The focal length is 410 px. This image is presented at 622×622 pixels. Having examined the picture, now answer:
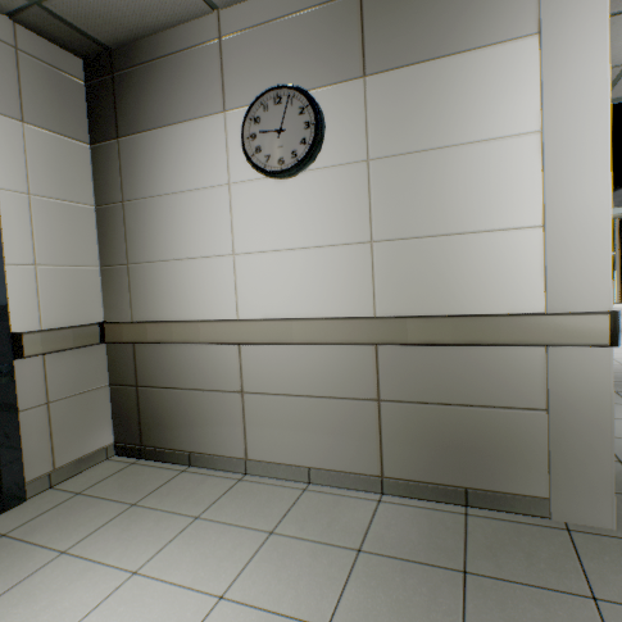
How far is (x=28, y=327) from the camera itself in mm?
2823

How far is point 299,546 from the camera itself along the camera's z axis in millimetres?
2159

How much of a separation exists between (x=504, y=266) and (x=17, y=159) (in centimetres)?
324

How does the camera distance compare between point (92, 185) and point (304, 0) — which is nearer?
point (304, 0)

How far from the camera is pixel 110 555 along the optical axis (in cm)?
214

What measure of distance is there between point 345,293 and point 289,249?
0.49 meters

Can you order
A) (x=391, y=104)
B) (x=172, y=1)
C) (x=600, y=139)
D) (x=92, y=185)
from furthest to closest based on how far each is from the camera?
(x=92, y=185)
(x=172, y=1)
(x=391, y=104)
(x=600, y=139)

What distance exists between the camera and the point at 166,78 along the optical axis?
3.01 meters

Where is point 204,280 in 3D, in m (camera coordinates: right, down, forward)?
(-0.80, -0.23, 3.03)

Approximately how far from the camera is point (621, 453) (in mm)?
3103

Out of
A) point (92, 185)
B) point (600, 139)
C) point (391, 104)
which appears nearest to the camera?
point (600, 139)

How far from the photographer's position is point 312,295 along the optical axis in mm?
2735

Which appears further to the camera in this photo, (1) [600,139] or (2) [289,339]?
(2) [289,339]

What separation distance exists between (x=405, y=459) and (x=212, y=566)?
1266 mm

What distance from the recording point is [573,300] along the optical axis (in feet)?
7.18

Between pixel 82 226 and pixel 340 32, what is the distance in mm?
2381

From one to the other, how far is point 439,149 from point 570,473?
1930 millimetres

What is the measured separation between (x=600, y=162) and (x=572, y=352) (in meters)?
0.97

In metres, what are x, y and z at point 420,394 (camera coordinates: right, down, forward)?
(0.66, 0.51, 2.54)

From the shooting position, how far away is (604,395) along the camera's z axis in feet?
7.13

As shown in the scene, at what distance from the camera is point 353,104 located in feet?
8.32

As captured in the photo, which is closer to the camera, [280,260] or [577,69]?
[577,69]

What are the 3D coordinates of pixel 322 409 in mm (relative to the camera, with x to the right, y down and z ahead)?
(73, 665, 2774)
